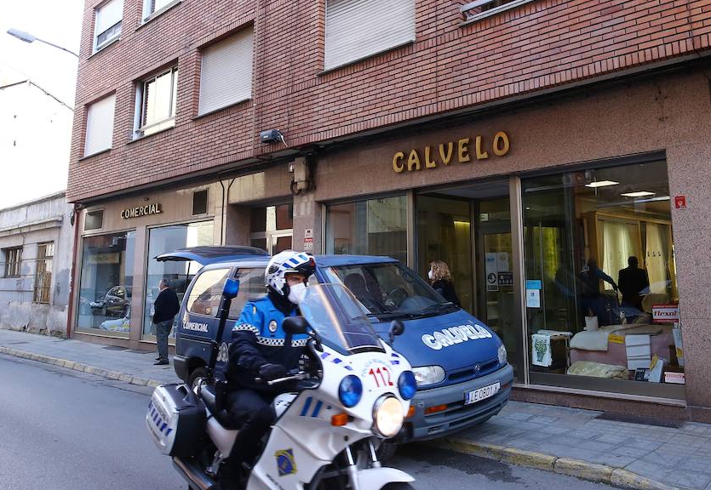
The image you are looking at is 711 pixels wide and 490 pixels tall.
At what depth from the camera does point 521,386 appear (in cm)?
783

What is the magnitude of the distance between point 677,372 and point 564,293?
171 cm

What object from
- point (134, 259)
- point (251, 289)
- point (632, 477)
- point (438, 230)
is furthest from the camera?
point (134, 259)

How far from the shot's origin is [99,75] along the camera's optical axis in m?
18.1

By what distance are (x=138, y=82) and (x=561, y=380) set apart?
13.8m

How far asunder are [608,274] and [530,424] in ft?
7.36

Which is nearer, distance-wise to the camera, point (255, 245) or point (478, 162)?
point (478, 162)

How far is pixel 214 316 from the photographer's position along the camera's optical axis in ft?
24.5

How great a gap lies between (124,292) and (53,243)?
5646 millimetres

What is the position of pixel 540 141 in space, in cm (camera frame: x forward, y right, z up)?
(757, 249, 139)

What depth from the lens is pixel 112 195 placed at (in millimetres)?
17194

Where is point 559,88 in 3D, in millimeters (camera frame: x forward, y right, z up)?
(7025, 2582, 1982)

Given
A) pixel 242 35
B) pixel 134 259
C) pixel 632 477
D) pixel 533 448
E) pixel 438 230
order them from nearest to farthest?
pixel 632 477, pixel 533 448, pixel 438 230, pixel 242 35, pixel 134 259

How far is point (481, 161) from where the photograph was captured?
8.26 meters

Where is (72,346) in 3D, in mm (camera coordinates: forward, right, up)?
(16714, -7399, -2639)

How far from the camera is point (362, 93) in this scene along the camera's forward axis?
9.46 meters

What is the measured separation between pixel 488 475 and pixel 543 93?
4669 millimetres

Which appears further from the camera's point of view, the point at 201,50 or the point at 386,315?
the point at 201,50

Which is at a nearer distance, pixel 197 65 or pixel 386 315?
pixel 386 315

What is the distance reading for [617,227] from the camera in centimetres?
715

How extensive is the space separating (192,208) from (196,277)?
683 cm

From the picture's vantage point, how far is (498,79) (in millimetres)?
7555

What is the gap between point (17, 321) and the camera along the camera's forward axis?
899 inches
